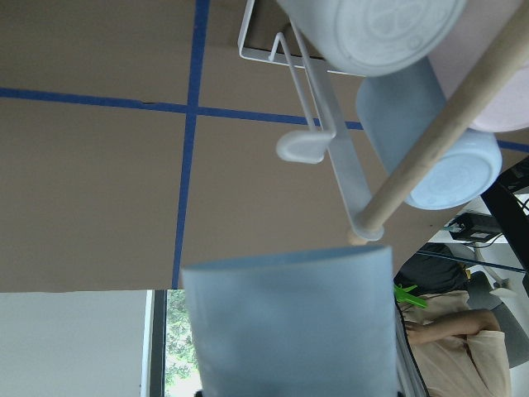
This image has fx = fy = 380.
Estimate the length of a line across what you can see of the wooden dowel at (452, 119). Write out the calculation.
Real size ~ 1.2 cm
Edge pixels: (441, 111), (465, 129)
Size in pixels = sqrt((465 - 441)**2 + (129 - 111)**2) = 30 px
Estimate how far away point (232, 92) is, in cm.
34.2
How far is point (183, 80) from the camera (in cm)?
32.7
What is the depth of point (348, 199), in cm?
23.0
